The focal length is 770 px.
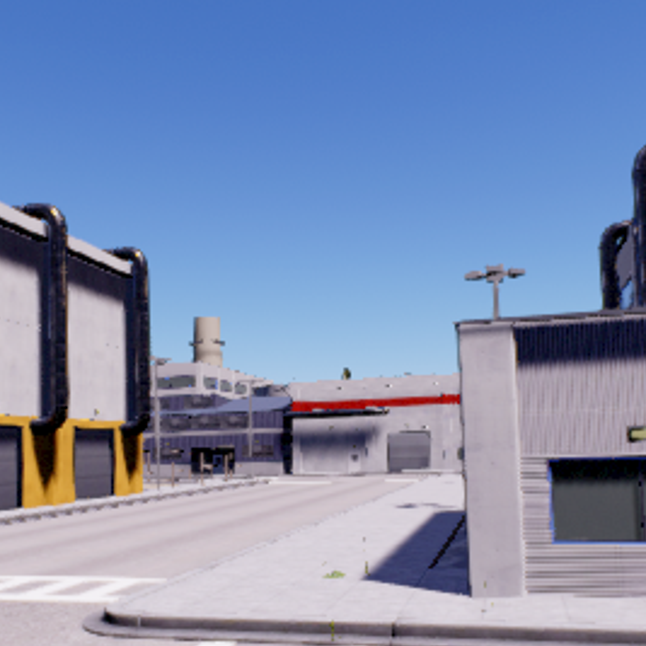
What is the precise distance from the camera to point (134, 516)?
119 ft

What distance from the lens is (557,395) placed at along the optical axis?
45.5ft

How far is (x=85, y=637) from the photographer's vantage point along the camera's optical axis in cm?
1213

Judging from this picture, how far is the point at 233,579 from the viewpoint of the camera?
15916mm

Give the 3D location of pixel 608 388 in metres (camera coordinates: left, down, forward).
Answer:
(-5.00, 1.23, 13.71)

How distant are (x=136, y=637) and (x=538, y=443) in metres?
7.67

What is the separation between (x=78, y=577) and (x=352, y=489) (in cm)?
3769

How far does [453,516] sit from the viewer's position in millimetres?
29029

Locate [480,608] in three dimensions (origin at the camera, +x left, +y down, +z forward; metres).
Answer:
(-2.59, 4.77, 12.45)

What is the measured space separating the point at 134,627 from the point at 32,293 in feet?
111

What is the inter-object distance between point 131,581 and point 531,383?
33.5 ft

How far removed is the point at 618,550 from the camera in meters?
13.2

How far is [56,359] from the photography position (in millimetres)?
41755

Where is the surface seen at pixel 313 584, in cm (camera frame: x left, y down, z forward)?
(21, 532, 1510)

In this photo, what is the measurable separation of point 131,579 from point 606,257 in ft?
128

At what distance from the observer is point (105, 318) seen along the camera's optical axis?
50.8 meters

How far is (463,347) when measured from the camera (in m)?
14.2

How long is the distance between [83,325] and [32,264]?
19.4ft
